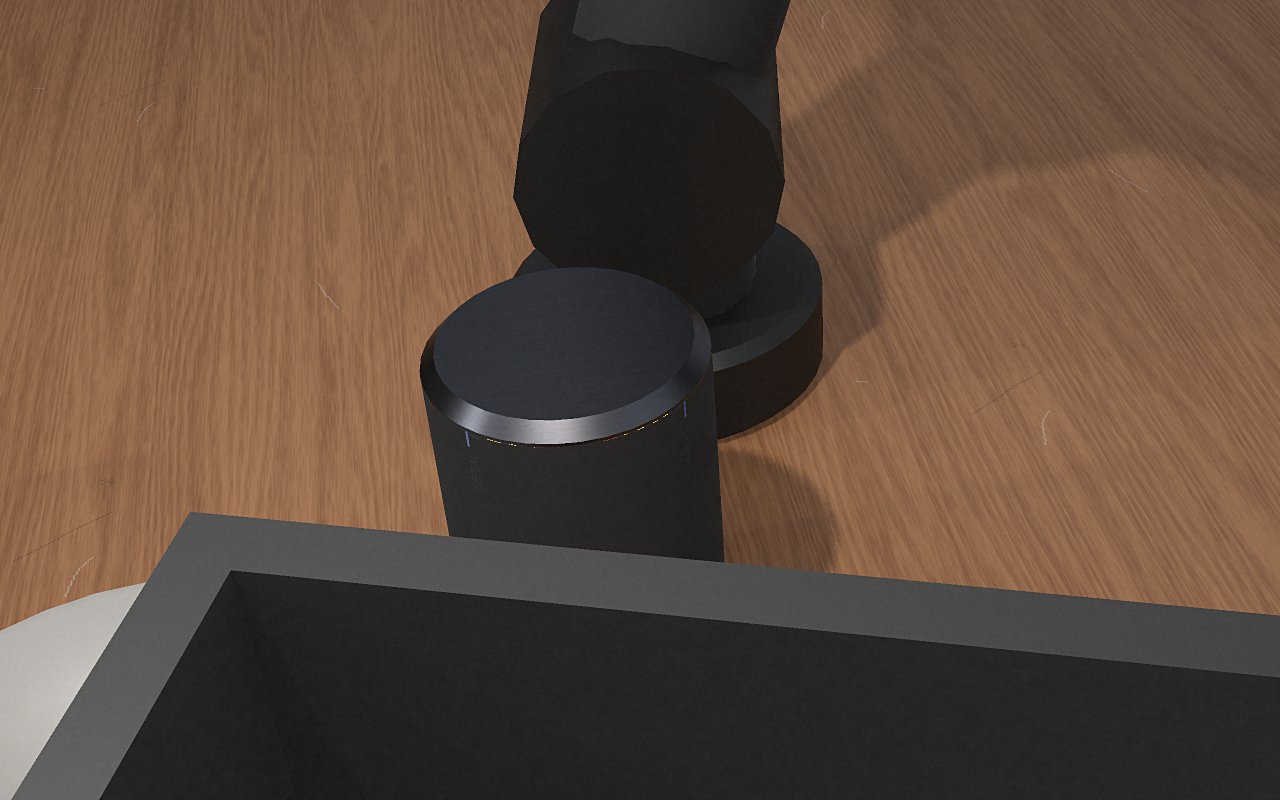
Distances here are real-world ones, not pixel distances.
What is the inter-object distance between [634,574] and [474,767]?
1.59 inches

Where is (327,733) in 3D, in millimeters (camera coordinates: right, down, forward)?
(-42, 45, 244)

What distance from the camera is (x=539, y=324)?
0.460 m

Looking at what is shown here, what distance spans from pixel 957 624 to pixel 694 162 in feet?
1.103

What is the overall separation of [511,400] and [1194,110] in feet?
1.373

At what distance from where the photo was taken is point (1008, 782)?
0.221 meters

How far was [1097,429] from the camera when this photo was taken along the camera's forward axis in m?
0.583

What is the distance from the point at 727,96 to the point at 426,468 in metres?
0.163

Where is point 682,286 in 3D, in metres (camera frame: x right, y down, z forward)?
(0.013, -0.035, 0.560)

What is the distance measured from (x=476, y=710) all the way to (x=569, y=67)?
1.077 ft

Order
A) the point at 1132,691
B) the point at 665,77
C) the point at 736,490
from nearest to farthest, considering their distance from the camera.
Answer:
the point at 1132,691, the point at 665,77, the point at 736,490

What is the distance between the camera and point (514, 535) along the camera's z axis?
1.470 feet

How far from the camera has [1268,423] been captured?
22.79 inches

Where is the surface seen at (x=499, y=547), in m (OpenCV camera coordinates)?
(-0.018, 0.019, 0.228)

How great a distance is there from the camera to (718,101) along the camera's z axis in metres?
0.520

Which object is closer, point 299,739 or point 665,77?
point 299,739

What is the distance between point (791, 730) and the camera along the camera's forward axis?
224mm

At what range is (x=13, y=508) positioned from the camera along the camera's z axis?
0.591m

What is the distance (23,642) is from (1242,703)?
0.393 meters

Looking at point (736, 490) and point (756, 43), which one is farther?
point (736, 490)

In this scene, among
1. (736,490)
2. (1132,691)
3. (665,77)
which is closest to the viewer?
(1132,691)

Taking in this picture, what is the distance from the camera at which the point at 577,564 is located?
22.4 cm

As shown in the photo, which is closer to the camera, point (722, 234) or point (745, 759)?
point (745, 759)
